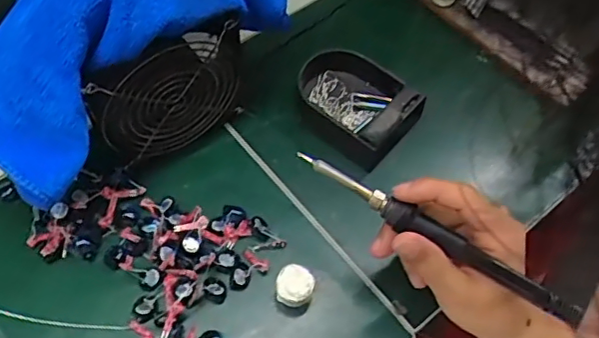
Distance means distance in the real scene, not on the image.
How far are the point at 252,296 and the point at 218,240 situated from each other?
0.050 m

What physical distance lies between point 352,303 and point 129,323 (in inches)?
6.35

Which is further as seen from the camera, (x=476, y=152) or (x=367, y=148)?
(x=476, y=152)

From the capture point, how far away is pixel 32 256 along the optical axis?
17.06 inches

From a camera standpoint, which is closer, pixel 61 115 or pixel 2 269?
pixel 61 115

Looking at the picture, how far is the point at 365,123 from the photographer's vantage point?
50.2 cm

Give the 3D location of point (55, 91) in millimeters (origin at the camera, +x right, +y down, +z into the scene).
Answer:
(-147, -47, 351)

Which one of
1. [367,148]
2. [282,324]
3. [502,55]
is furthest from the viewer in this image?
[502,55]

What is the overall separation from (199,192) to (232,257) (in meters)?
0.068

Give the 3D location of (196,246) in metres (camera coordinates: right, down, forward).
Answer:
(-0.077, 0.058, 0.435)

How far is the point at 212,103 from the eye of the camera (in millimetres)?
468

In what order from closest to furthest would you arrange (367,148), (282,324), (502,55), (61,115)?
(61,115) < (282,324) < (367,148) < (502,55)

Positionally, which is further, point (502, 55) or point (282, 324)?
point (502, 55)

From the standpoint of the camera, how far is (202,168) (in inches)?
18.92

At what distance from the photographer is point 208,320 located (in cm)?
41.8

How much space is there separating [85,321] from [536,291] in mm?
304

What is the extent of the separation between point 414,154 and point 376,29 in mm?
130

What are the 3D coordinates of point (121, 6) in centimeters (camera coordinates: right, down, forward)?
(-10.5, -9.6, 34.4)

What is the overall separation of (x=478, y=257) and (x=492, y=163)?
24.4 centimetres

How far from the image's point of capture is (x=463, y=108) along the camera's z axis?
56.1 centimetres

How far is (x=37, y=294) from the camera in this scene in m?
0.415

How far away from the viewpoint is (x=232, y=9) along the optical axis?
1.299 ft

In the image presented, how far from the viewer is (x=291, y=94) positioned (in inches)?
20.69
